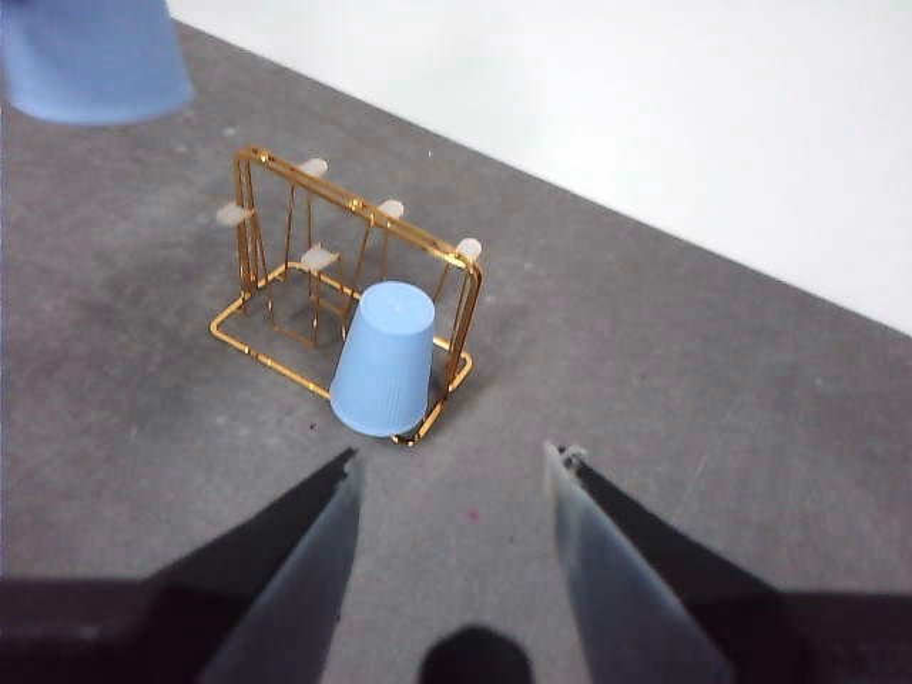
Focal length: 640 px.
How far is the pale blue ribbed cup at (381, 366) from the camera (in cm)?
52.0
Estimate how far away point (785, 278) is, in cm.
85.3
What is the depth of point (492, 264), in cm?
74.9
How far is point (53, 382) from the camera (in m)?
0.528
